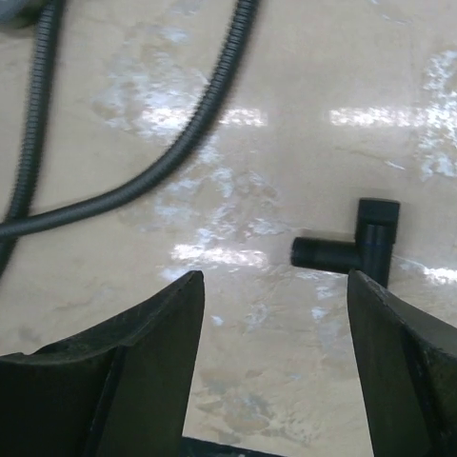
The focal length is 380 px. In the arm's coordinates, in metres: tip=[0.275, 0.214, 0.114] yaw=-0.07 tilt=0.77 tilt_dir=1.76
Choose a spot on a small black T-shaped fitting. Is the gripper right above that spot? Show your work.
Small black T-shaped fitting: at (361, 243)
Spot straight below the gripper: (311, 242)
Gap right in the image ~ 0.032 m
Gap up in the image ~ 0.001 m
Image right, in the arm's axes = (cos(yaw), sin(yaw)) = (cos(-0.07), sin(-0.07)) = (0.998, -0.070)
Image up, in the arm's axes = (-sin(yaw), cos(yaw)) = (0.070, 0.998)
Move = gap right * image right + gap up * image up = 0.032 * (0.998, -0.070) + 0.001 * (0.070, 0.998) = (0.032, -0.001) m
New position = tip + move = (0.275, 0.214) + (0.032, -0.001) = (0.307, 0.213) m
Length of the move = sqrt(0.032**2 + (-0.001)**2) = 0.032 m
Lined up (within 0.02 m)? 0.032 >= 0.02, so no
